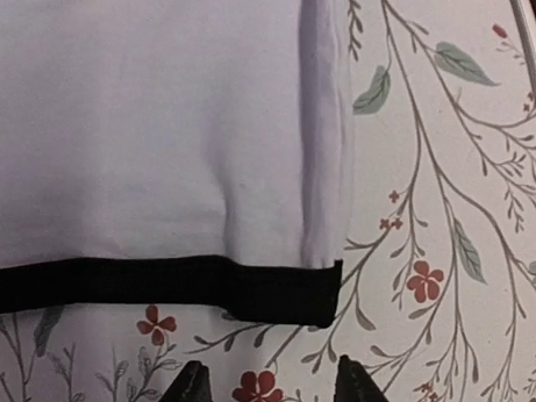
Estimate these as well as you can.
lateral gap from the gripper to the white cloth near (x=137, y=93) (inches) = left 1.9
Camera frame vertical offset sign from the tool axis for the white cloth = up
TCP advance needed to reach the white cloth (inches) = 2.8
